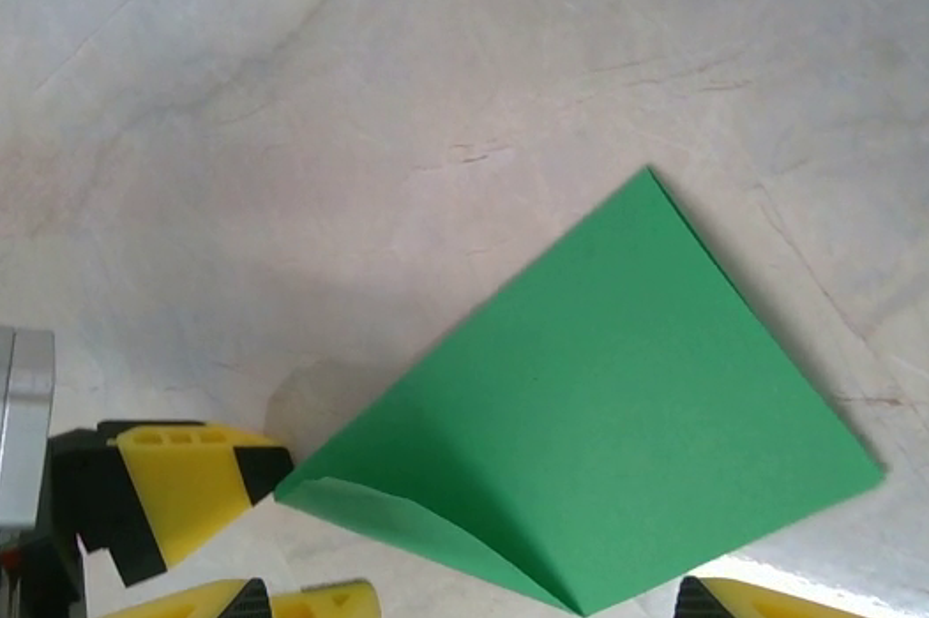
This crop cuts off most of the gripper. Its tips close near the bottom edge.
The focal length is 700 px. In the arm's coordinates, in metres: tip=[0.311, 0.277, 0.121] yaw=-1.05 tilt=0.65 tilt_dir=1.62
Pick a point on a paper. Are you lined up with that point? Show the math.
Paper: at (611, 405)
Going straight down, the gripper lands at: (702, 420)
Gap right in the picture ≈ -0.025 m
Gap up in the picture ≈ 0.001 m
Picture right, in the arm's axes = (cos(yaw), sin(yaw)) = (cos(-1.05), sin(-1.05)) = (0.498, -0.867)
Picture up, in the arm's axes = (-sin(yaw), cos(yaw)) = (0.867, 0.498)
Move = gap right × picture right + gap up × picture up = -0.025 × (0.498, -0.867) + 0.001 × (0.867, 0.498) = (-0.012, 0.022) m
New position = tip + move = (0.311, 0.277) + (-0.012, 0.022) = (0.299, 0.299) m
Length of the move = √((-0.012)² + 0.022²) = 0.025 m
Lined up (within 0.02 m)? 0.025 ≥ 0.02, so no
